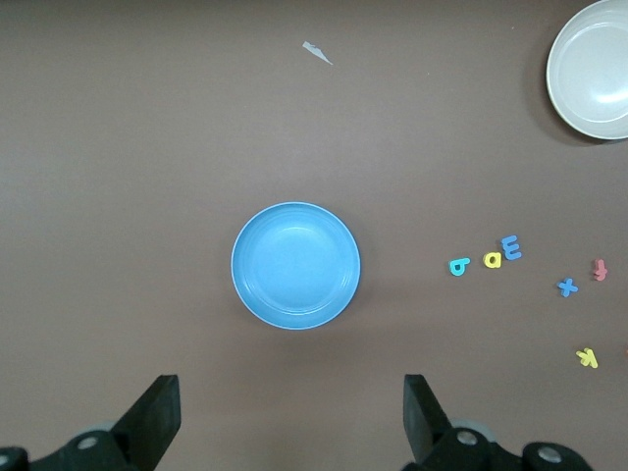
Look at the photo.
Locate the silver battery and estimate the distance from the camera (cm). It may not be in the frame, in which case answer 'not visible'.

not visible

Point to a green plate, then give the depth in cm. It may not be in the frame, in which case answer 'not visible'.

not visible

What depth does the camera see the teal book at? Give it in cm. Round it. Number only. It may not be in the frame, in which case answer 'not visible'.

not visible

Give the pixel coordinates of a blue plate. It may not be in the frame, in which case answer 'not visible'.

x=295, y=265

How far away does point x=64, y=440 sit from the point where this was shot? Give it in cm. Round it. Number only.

64

